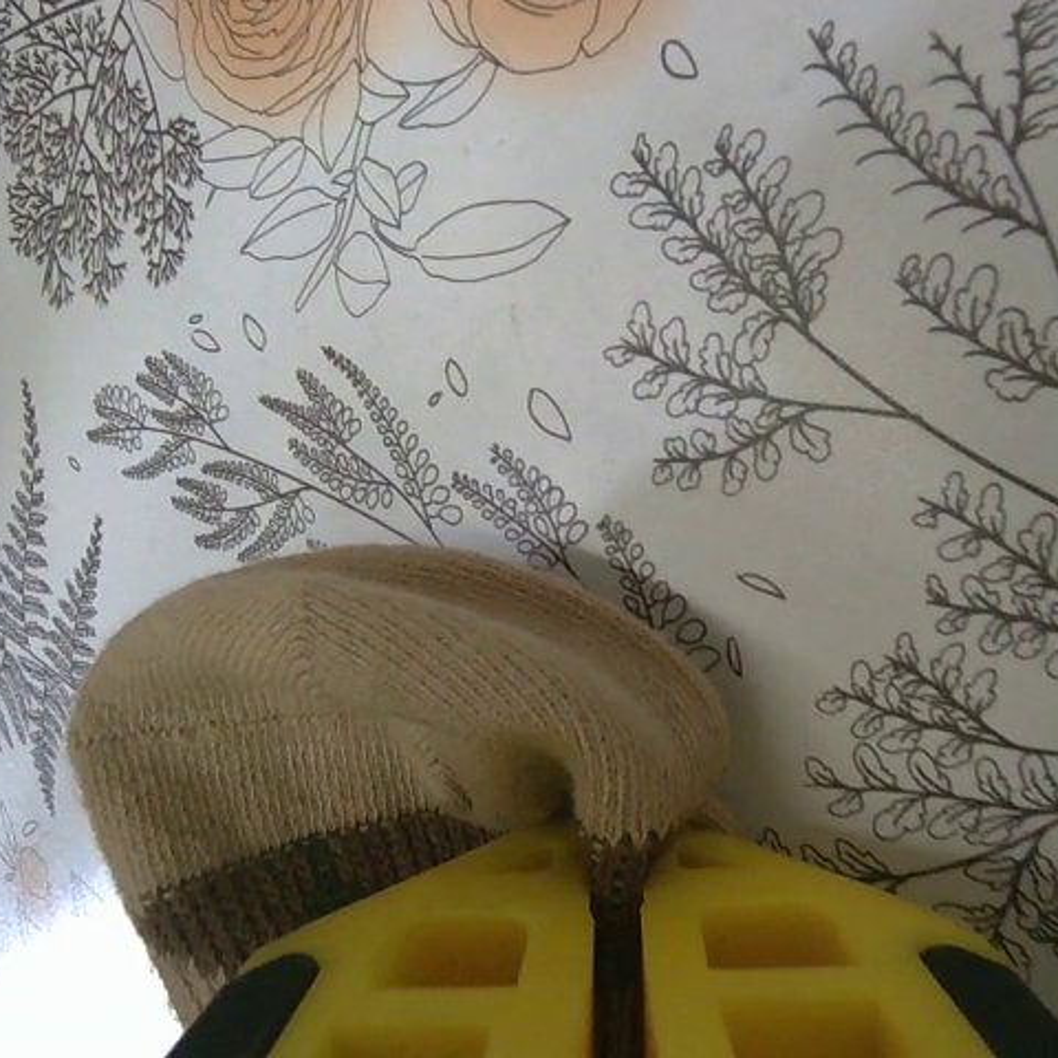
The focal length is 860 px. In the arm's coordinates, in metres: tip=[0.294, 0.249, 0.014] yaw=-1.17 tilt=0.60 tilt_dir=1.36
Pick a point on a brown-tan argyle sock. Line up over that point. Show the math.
Brown-tan argyle sock: pixel (314, 726)
Where the gripper would land: (630, 844)
Offset right in the image ≈ -0.026 m
Offset up in the image ≈ 0.015 m
Image right, in the arm's axes = (cos(yaw), sin(yaw)) = (cos(-1.17), sin(-1.17)) = (0.390, -0.921)
Image up, in the arm's axes = (-sin(yaw), cos(yaw)) = (0.921, 0.390)
Move = offset right * image right + offset up * image up = -0.026 * (0.390, -0.921) + 0.015 * (0.921, 0.390) = (0.004, 0.030) m
New position = tip + move = (0.294, 0.249) + (0.004, 0.030) = (0.298, 0.279) m
Distance to move = sqrt(0.004^2 + 0.030^2) = 0.030 m
Lined up before the move (within 0.02 m)? 0.030 >= 0.02, so no
